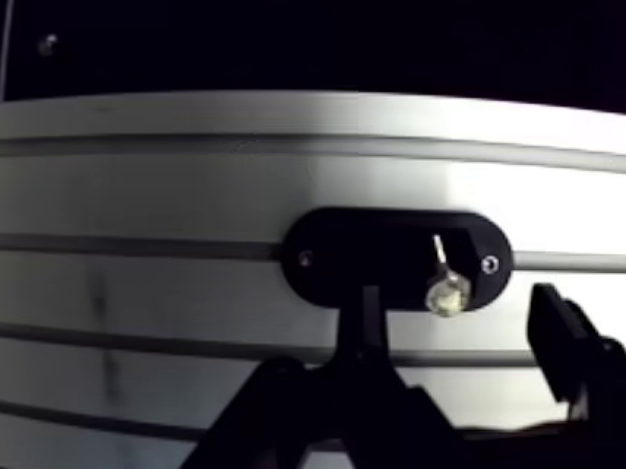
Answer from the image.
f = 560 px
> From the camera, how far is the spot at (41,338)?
28.1 centimetres
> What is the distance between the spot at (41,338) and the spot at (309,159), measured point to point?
17.6 centimetres
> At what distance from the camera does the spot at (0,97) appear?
26.0 centimetres
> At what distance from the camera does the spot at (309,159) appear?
25.1 centimetres
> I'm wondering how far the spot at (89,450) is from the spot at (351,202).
20.4 centimetres
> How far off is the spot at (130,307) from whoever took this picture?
27.0 centimetres
